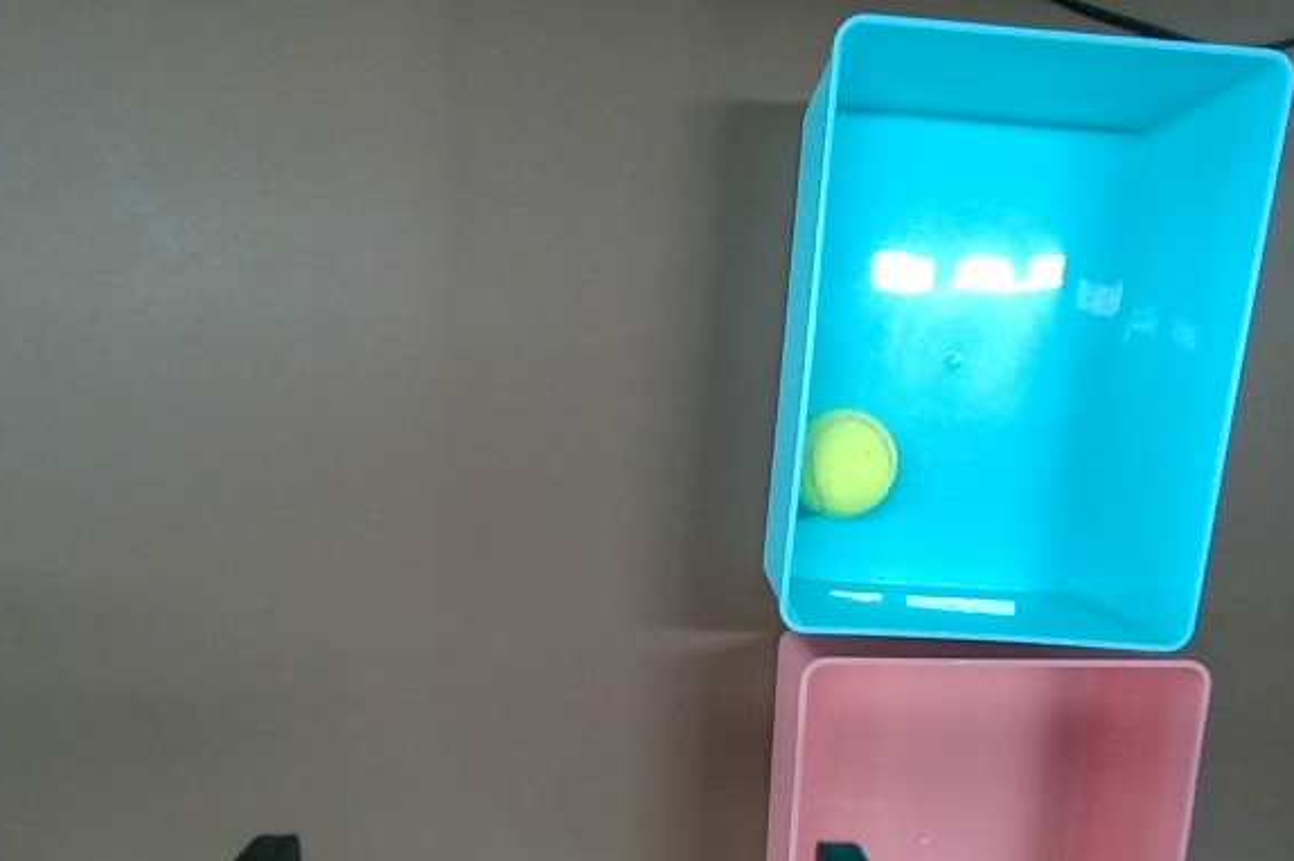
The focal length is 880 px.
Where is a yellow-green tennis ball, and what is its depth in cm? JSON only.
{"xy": [851, 451], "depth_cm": 52.1}
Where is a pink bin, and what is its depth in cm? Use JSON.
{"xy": [1011, 790], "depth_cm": 60.6}
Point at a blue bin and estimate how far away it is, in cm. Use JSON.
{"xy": [1031, 226], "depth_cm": 55.0}
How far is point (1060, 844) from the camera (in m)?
0.613
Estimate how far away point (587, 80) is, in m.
0.526
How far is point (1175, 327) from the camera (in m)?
0.517
